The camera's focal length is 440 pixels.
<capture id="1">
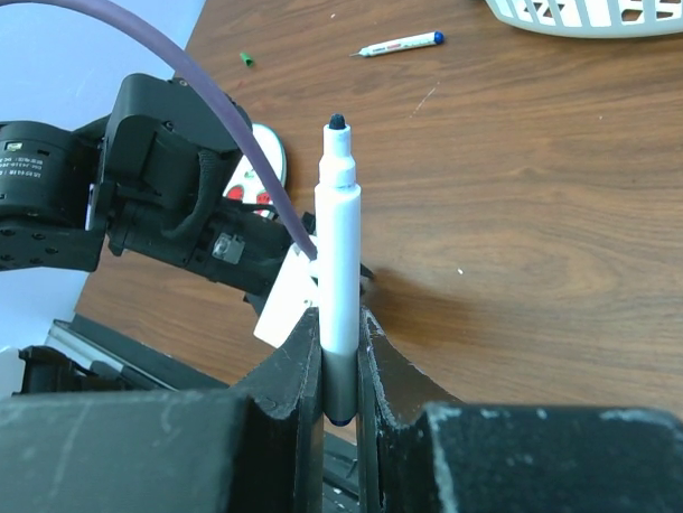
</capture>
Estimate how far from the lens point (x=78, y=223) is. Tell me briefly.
Maybe 9.6 in.
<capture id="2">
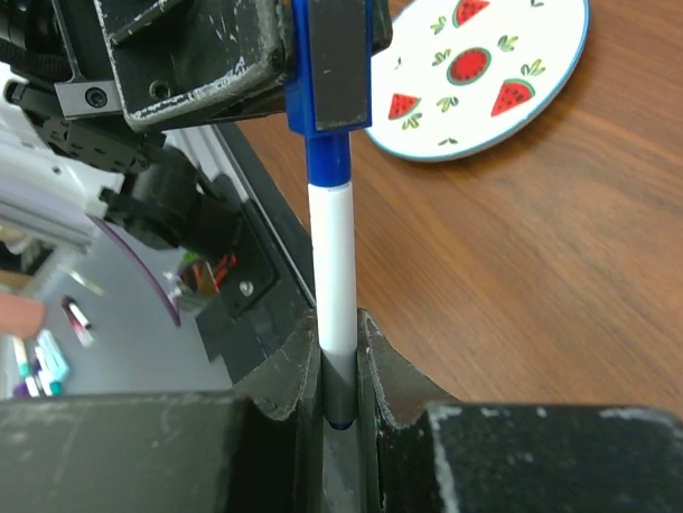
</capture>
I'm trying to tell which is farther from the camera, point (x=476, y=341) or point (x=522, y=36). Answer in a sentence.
The more distant is point (x=522, y=36).
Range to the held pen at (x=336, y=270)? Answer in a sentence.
It's about 3.7 in away.
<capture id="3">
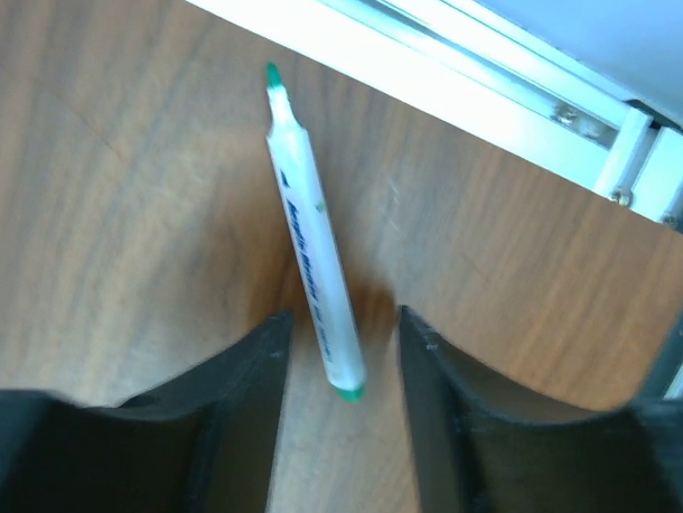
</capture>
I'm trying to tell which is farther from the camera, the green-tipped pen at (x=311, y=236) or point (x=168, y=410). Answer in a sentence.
The green-tipped pen at (x=311, y=236), it's more distant.
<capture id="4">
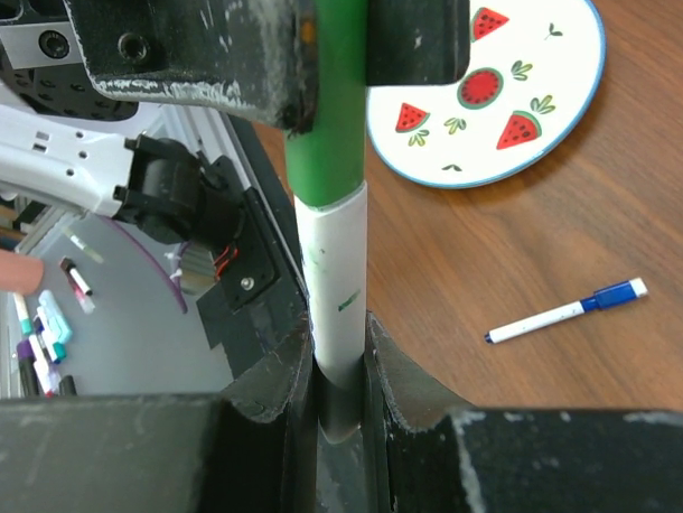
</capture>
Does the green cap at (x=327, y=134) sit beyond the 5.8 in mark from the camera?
No.
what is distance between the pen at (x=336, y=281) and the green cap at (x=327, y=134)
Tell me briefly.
Estimated: 1.2 in.
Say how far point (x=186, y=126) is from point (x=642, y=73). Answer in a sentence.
They're about 21.6 in apart.
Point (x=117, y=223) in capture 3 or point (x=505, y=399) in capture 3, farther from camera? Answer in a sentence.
That would be point (x=117, y=223) in capture 3.
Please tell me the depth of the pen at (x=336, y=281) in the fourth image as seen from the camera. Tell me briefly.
Maybe 3.4 in.
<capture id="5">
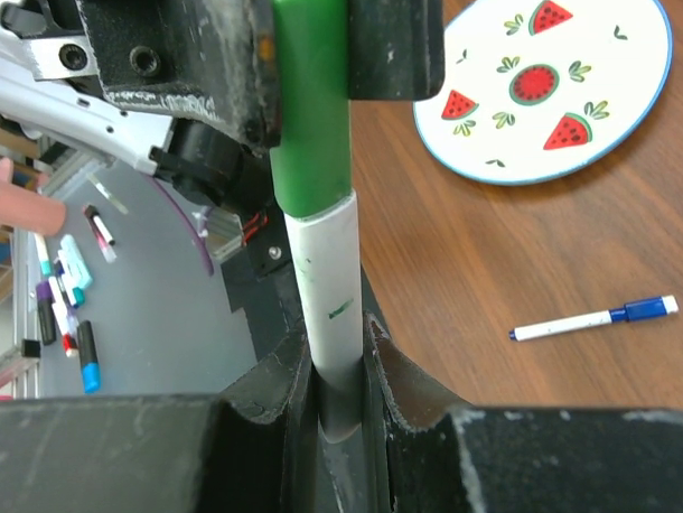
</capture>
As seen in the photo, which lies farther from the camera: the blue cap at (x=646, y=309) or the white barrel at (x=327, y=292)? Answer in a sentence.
I think the blue cap.
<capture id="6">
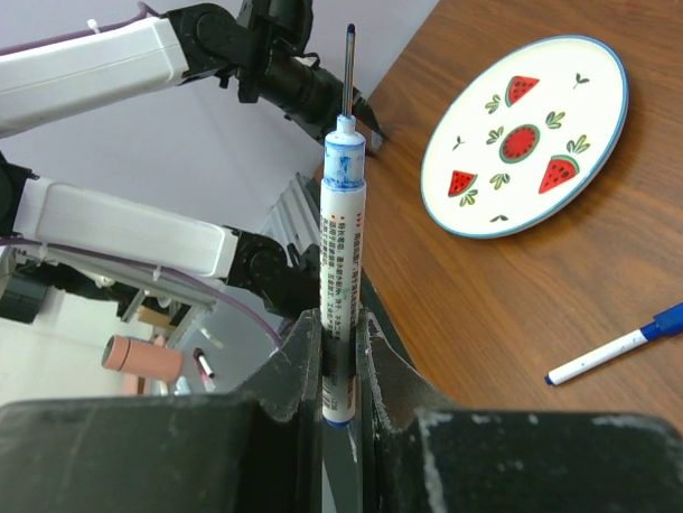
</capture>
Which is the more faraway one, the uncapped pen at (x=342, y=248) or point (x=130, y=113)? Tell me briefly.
point (x=130, y=113)
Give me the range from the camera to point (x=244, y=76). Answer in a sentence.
Point (x=244, y=76) sits about 18.5 in away.
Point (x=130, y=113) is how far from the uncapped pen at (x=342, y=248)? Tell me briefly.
Roughly 25.7 in.
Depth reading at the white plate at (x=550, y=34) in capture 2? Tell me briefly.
Depth: 13.9 in.
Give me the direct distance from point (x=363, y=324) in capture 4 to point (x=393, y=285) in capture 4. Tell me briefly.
approx 11.8 in
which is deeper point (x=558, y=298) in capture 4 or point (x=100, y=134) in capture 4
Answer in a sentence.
Point (x=100, y=134) in capture 4, it's more distant.
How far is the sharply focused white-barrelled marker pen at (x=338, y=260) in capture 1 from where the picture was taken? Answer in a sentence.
The camera is 3.7 in from the sharply focused white-barrelled marker pen at (x=338, y=260) in capture 1.
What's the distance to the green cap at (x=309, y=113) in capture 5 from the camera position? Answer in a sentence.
It's 2.3 in away.
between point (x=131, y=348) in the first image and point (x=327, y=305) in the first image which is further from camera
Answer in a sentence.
Point (x=131, y=348) in the first image is further.
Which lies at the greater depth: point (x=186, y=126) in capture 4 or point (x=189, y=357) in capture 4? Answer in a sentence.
That's point (x=186, y=126) in capture 4.
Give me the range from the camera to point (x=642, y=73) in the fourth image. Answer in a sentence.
Its depth is about 13.0 in.
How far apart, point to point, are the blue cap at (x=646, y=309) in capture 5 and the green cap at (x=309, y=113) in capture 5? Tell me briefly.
Straight line: 12.8 in.
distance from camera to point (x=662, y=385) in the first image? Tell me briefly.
Estimated at 10.3 in.
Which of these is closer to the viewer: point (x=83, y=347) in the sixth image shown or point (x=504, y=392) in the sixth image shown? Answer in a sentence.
Point (x=504, y=392) in the sixth image shown is closest.
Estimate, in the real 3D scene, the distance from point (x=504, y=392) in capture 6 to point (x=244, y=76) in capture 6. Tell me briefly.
About 15.7 in apart.
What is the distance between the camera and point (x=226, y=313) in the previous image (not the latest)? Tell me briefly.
Close to 19.9 in.
